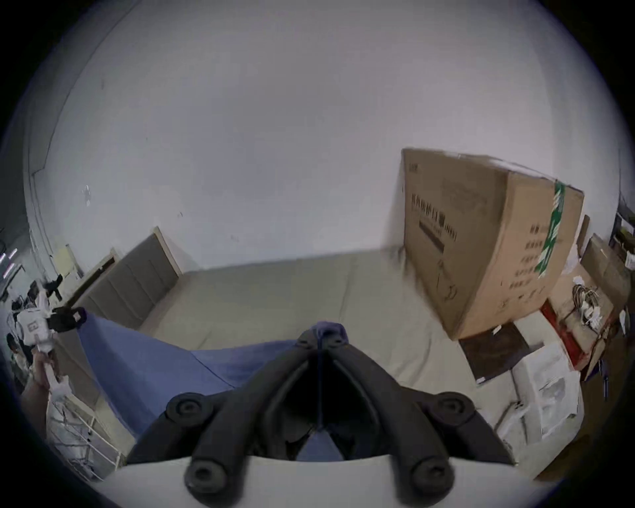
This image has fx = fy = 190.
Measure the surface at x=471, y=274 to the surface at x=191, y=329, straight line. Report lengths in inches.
40.6 inches

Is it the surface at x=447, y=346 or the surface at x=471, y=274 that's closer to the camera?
the surface at x=471, y=274

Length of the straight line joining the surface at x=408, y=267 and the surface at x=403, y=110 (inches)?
29.0 inches

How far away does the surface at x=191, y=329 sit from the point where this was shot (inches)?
26.3 inches

